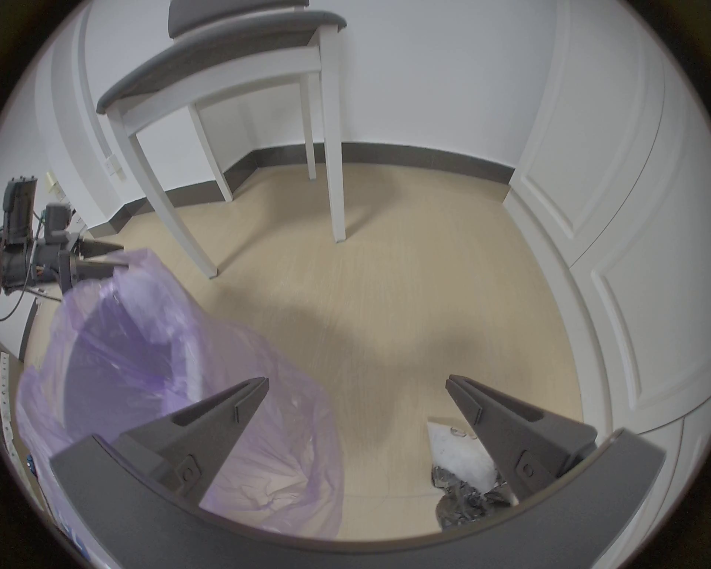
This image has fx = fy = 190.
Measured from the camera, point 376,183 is 634 millimetres away.
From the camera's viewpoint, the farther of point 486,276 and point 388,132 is point 388,132.
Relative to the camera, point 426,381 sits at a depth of 285 millimetres.
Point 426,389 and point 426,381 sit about 13 millimetres from each other.
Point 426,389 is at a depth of 278 millimetres.
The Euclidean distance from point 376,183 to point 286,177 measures 360 millimetres.
